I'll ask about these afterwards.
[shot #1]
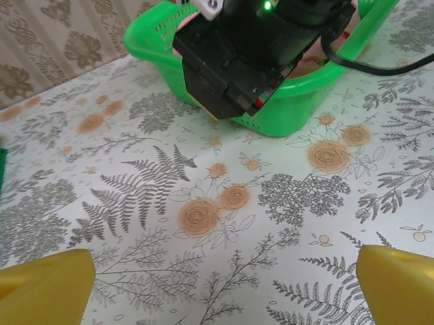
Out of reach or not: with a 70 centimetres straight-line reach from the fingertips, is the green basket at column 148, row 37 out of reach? No
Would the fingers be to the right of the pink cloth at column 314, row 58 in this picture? No
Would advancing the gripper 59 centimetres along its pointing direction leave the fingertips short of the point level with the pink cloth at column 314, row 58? No
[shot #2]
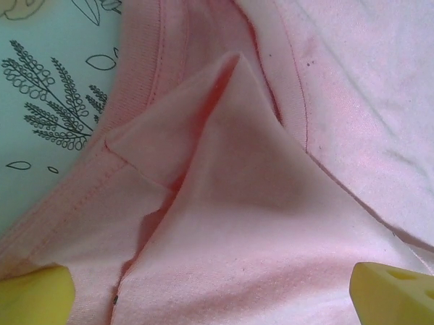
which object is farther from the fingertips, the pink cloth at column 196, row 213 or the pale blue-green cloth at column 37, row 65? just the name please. pale blue-green cloth
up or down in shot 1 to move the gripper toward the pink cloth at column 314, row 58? up
